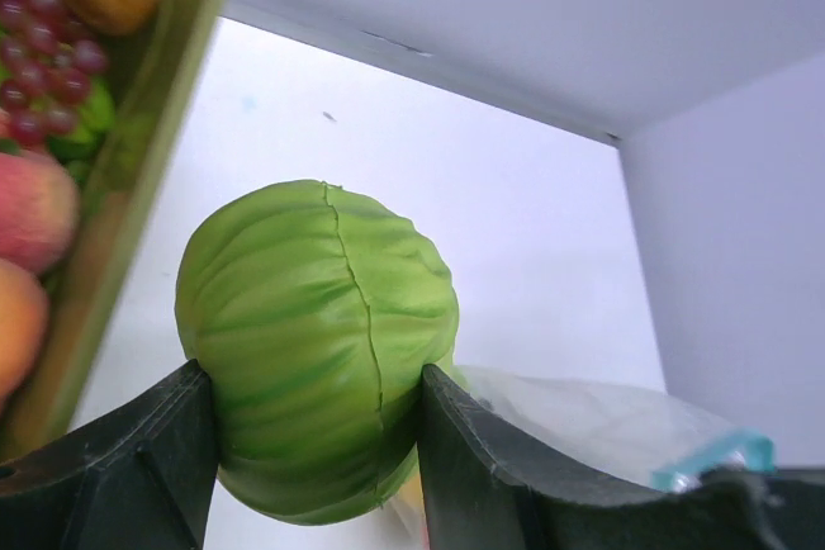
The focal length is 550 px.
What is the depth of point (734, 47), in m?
0.680
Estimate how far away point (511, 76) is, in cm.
68.8
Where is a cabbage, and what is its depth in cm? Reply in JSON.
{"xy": [318, 304], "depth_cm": 11.9}
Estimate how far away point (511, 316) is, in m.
0.620
